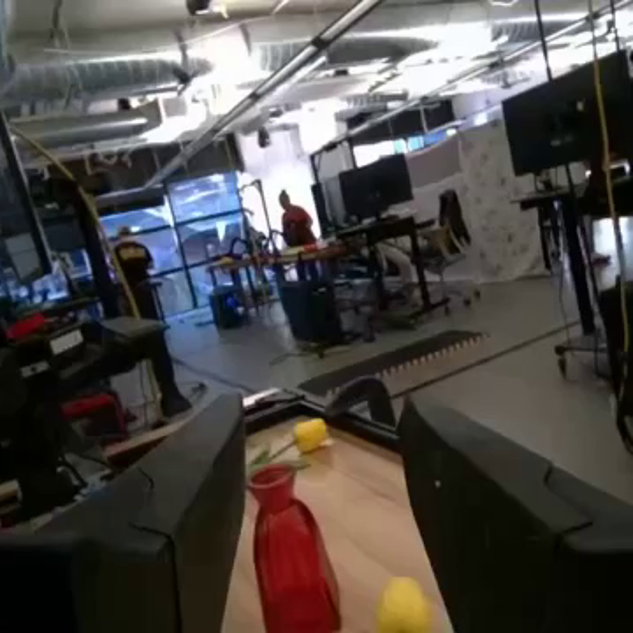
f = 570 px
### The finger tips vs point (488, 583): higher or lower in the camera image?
higher

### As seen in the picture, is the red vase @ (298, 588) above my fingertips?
no

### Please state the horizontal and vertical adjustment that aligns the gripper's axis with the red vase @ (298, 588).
0.5 centimeters right; 24.4 centimeters down

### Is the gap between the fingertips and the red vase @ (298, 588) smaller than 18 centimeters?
no

